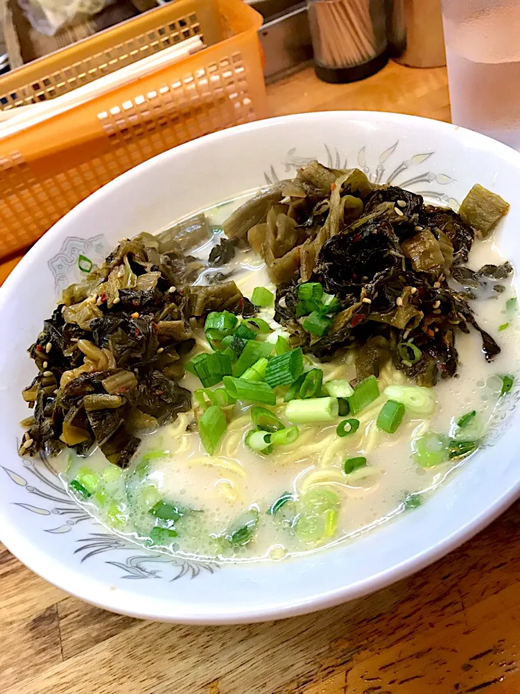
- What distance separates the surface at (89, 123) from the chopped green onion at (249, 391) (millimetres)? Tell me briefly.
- Looks like 191mm.
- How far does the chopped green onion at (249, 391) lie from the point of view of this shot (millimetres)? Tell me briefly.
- Somewhere near 362mm.
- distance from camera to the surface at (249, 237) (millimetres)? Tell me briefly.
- Close to 431mm.
